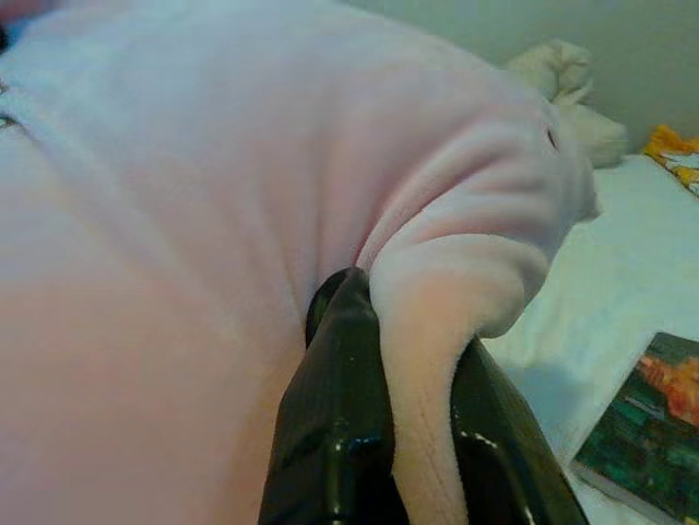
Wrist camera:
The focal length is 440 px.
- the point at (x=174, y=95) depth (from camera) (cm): 11.2
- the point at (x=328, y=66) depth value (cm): 11.8
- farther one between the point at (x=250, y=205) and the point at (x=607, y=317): point at (x=607, y=317)
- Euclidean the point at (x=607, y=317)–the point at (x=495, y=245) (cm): 48.3
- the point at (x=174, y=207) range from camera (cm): 10.1
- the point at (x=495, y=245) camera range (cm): 9.4
